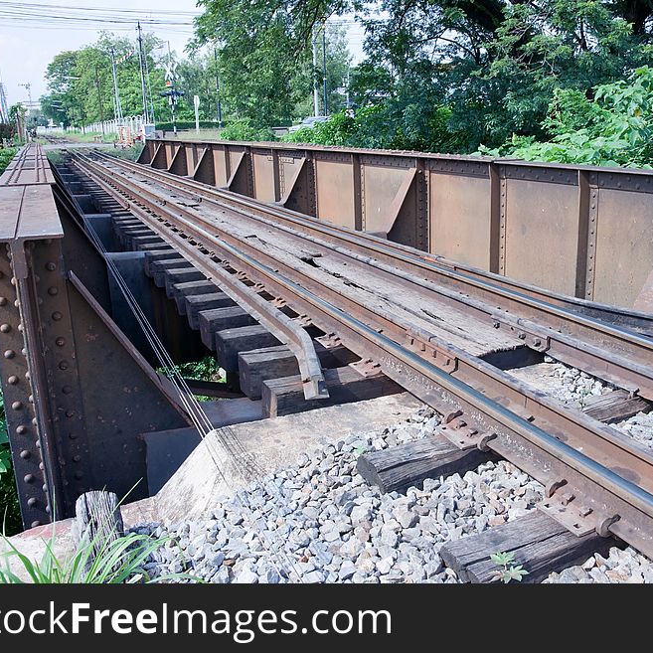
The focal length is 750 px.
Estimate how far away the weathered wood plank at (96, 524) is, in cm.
314.3
